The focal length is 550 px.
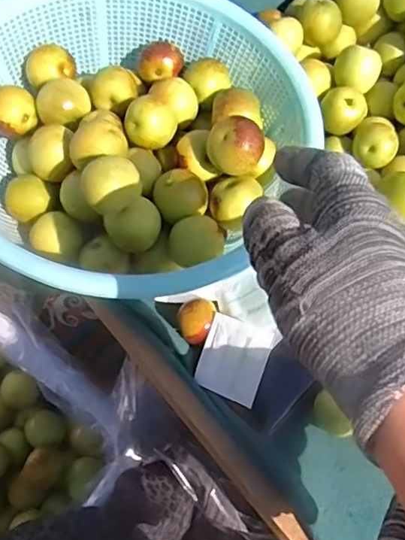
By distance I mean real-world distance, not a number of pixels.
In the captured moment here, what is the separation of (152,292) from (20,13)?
249 millimetres

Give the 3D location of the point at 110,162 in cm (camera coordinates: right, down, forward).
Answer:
(-5.7, -6.7, 34.7)

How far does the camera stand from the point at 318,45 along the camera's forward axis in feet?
1.650

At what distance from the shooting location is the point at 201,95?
451 millimetres

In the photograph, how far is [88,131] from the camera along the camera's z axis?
0.376 m

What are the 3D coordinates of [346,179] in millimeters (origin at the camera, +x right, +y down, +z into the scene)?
(59, -37, 232)

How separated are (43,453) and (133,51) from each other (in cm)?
39.1

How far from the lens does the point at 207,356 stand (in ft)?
1.332

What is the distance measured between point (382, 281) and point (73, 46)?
1.220 feet

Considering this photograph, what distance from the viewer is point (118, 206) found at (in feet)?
1.178

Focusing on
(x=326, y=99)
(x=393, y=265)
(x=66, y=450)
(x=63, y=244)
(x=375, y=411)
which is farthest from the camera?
(x=66, y=450)

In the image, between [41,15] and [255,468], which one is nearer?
[255,468]

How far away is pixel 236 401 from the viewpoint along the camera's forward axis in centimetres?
38.9

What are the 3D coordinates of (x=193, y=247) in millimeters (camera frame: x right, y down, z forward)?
(-6, -15, 388)

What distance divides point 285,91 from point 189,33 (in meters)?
0.101

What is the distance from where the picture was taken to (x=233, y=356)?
15.44 inches

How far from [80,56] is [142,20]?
59mm

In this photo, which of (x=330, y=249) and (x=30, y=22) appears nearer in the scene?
(x=330, y=249)

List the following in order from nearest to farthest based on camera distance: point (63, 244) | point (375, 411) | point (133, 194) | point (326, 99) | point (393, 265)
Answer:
1. point (375, 411)
2. point (393, 265)
3. point (133, 194)
4. point (63, 244)
5. point (326, 99)

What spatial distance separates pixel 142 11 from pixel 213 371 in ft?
0.967

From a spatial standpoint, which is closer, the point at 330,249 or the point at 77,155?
the point at 330,249

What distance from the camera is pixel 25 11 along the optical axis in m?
0.426

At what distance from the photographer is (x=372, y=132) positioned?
44.8 cm
